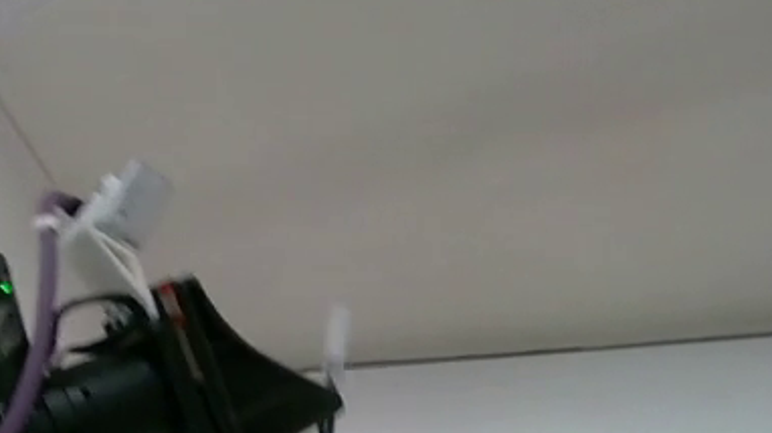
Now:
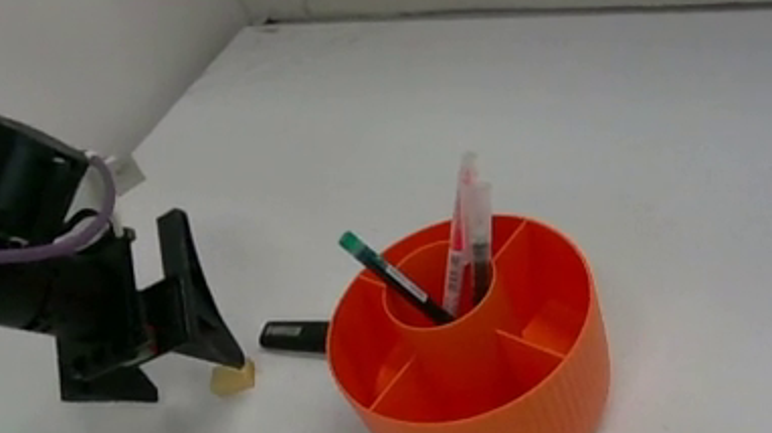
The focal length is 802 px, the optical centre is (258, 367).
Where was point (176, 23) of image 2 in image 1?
hidden
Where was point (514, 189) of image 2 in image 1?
out of view
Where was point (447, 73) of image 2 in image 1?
hidden
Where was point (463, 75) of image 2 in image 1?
[353, 410]
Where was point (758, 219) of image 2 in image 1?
out of view
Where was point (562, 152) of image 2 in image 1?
out of view
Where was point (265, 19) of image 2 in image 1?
hidden
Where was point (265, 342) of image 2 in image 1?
out of view
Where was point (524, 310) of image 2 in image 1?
out of view
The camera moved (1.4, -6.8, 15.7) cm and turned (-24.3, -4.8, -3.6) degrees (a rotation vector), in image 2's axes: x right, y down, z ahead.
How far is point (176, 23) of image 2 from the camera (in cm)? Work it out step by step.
Match in image 1: hidden, so can't triangulate
Depth: about 97.2 cm
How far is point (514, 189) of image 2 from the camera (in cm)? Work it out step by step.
Match in image 1: out of view, so can't triangulate
Depth: about 60.9 cm
